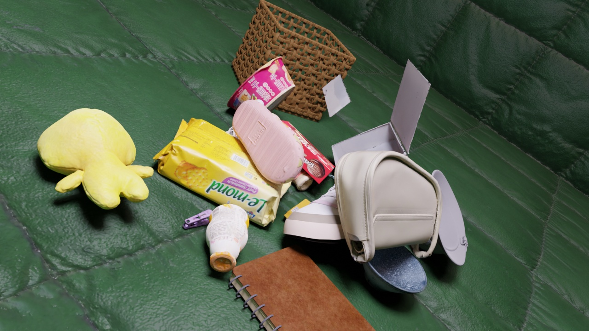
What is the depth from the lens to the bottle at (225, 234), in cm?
62.4
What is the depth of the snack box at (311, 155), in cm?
93.1
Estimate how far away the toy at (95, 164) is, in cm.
60.8
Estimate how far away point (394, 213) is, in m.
0.67
